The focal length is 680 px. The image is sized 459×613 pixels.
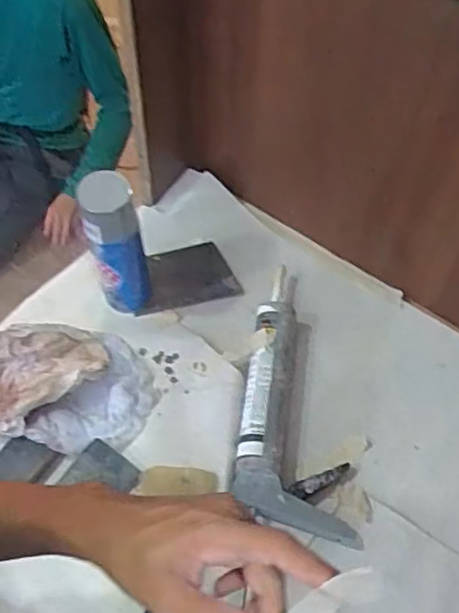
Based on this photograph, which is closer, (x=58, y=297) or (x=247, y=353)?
(x=247, y=353)

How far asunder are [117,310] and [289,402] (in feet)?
0.907

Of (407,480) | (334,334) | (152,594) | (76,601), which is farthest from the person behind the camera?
(334,334)

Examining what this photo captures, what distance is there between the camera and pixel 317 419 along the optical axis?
85.7cm

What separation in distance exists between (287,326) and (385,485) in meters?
0.239

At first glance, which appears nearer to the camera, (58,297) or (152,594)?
(152,594)

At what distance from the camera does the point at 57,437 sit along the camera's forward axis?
824mm

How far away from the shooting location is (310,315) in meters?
0.969

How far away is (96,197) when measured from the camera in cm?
81.9

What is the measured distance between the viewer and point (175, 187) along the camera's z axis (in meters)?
1.069

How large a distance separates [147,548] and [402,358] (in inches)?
23.55

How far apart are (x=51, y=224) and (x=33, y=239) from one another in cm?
28.0

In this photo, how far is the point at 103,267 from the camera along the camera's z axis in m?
0.883

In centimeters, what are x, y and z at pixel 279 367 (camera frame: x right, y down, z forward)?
(6.3, 7.8, 85.1)

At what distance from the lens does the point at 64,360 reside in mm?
880

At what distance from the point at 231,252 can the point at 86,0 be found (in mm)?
1155

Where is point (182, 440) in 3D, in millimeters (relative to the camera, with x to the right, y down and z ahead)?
(-59, 167, 836)

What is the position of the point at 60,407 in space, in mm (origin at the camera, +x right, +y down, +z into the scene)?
(-212, 128, 850)

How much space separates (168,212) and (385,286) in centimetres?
34.8

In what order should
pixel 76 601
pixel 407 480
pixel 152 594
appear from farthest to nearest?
pixel 407 480 → pixel 76 601 → pixel 152 594

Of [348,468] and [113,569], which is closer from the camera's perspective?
[113,569]

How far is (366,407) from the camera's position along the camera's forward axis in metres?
0.877

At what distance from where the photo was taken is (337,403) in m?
0.875
